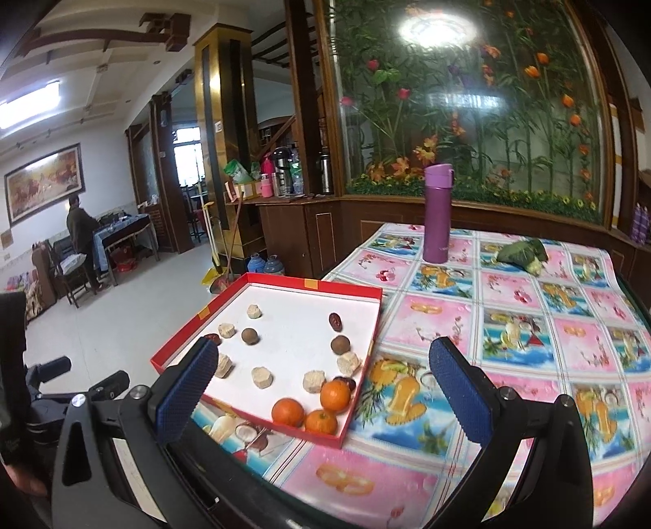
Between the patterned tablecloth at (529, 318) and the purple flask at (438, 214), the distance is 29.0 cm.
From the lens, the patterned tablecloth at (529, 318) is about 30.9 cm away.
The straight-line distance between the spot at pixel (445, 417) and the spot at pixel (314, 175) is 169.5 cm.
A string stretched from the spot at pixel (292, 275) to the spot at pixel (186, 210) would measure 274.2 cm.
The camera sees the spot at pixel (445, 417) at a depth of 20.6 cm.
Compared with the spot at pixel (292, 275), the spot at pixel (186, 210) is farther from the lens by 163.6 cm.
